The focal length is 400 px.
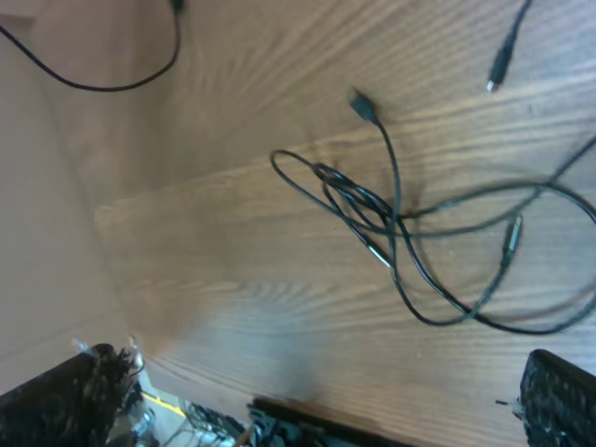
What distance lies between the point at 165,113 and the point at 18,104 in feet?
1.41

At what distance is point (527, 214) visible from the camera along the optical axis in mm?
309

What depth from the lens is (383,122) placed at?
14.69 inches

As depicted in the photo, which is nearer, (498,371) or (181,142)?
(498,371)

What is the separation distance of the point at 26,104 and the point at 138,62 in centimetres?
37.8

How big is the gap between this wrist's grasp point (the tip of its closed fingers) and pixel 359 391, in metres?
0.45

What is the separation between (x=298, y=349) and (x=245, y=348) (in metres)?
0.12

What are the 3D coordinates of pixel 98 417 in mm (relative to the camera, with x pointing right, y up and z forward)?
(-41, -40, 86)

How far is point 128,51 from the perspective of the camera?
62.9cm

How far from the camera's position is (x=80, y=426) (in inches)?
3.25

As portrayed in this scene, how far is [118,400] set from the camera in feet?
0.31

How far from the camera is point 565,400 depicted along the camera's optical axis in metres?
0.08

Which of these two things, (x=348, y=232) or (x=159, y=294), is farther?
(x=159, y=294)

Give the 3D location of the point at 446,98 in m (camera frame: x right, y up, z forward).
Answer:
(0.125, 0.105, 0.327)

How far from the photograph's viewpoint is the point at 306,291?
0.51 metres

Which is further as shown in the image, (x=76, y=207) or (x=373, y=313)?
(x=76, y=207)

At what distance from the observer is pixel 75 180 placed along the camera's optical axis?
890 mm

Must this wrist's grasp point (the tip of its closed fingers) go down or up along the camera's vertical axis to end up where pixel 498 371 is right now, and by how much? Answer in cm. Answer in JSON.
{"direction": "down", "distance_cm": 10.5}

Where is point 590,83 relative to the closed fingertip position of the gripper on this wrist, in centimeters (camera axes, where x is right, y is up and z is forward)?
(19.3, 13.0, 16.4)

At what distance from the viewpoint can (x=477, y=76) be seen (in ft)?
1.00

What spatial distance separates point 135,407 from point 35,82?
361.0 centimetres

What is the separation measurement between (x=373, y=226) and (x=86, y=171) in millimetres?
686

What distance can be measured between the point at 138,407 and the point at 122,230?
3.51 m

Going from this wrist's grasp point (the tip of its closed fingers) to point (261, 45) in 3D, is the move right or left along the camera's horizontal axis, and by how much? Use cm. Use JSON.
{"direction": "left", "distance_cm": 4.7}

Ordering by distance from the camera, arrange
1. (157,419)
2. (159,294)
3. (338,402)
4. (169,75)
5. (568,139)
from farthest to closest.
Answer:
(157,419)
(159,294)
(169,75)
(338,402)
(568,139)

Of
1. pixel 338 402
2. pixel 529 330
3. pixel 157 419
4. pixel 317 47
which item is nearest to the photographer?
pixel 529 330

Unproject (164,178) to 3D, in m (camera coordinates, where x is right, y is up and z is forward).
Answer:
(-0.211, 0.072, 0.660)
